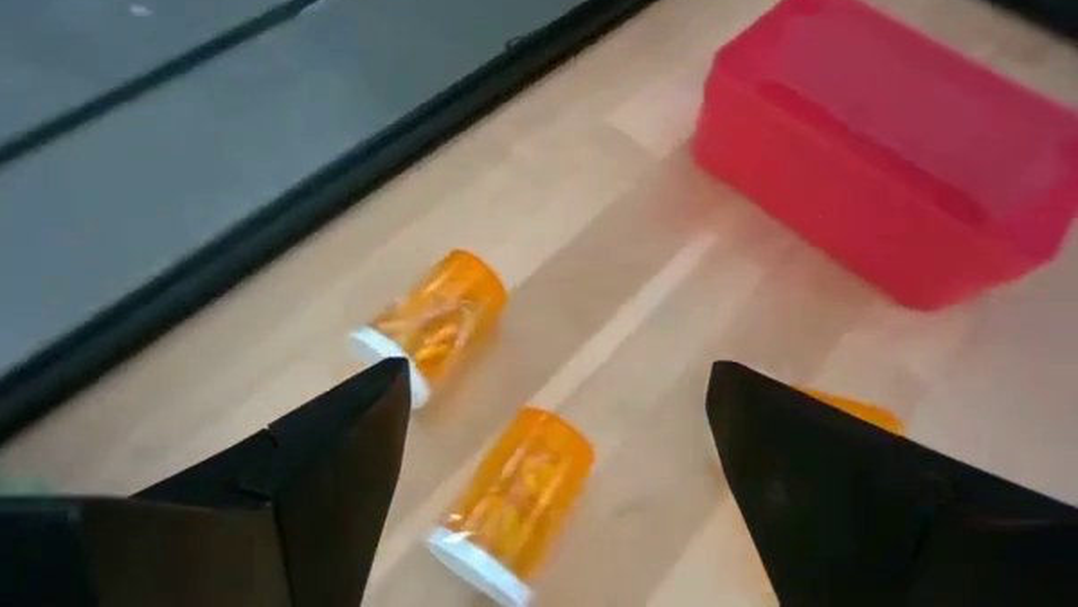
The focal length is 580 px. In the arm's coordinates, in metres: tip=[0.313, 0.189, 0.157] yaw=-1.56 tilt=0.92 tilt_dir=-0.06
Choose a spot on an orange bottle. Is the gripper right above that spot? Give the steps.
Orange bottle: at (495, 534)
Going straight down, the gripper lands at: (501, 525)
Gap right in the image ~ -0.002 m
Gap up in the image ~ -0.003 m
Image right, in the arm's axes = (cos(yaw), sin(yaw)) = (cos(-1.56), sin(-1.56)) = (0.011, -1.000)
Image up, in the arm's axes = (-sin(yaw), cos(yaw)) = (1.000, 0.011)
Move = gap right * image right + gap up * image up = -0.002 * (0.011, -1.000) + (-0.003) * (1.000, 0.011) = (-0.003, 0.002) m
Goal = tip + move = (0.313, 0.189) + (-0.003, 0.002) = (0.310, 0.191) m
Length of the move = sqrt((-0.003)**2 + 0.002**2) = 0.004 m
Lined up (within 0.02 m)? 0.004 < 0.02, so yes
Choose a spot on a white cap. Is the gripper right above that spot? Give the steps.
White cap: at (459, 553)
Going straight down, the gripper lands at: (501, 525)
Gap right in the image ~ -0.015 m
Gap up in the image ~ -0.010 m
Image right, in the arm's axes = (cos(yaw), sin(yaw)) = (cos(-1.56), sin(-1.56)) = (0.011, -1.000)
Image up, in the arm's axes = (-sin(yaw), cos(yaw)) = (1.000, 0.011)
Move = gap right * image right + gap up * image up = -0.015 * (0.011, -1.000) + (-0.010) * (1.000, 0.011) = (-0.010, 0.015) m
Goal = tip + move = (0.313, 0.189) + (-0.010, 0.015) = (0.303, 0.204) m
Length of the move = sqrt((-0.010)**2 + 0.015**2) = 0.018 m
Lined up (within 0.02 m)? 0.018 < 0.02, so yes
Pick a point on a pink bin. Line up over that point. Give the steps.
Pink bin: at (888, 146)
Going straight down, the gripper lands at: (501, 525)
Gap right in the image ~ 0.189 m
Gap up in the image ~ 0.173 m
Image right, in the arm's axes = (cos(yaw), sin(yaw)) = (cos(-1.56), sin(-1.56)) = (0.011, -1.000)
Image up, in the arm's axes = (-sin(yaw), cos(yaw)) = (1.000, 0.011)
Move = gap right * image right + gap up * image up = 0.189 * (0.011, -1.000) + 0.173 * (1.000, 0.011) = (0.175, -0.187) m
Goal = tip + move = (0.313, 0.189) + (0.175, -0.187) = (0.488, 0.002) m
Length of the move = sqrt(0.175**2 + (-0.187)**2) = 0.256 m
Lined up before the move (within 0.02 m)? 0.256 >= 0.02, so no
